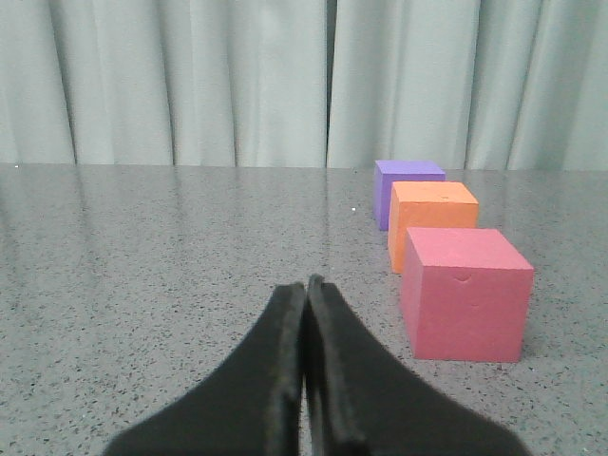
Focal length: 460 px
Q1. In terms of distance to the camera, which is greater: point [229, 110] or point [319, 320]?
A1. point [229, 110]

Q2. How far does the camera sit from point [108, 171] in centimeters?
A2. 70.6

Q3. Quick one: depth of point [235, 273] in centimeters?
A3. 38.1

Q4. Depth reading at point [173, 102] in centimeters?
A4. 71.5

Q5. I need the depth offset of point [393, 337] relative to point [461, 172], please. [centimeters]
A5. -40.5

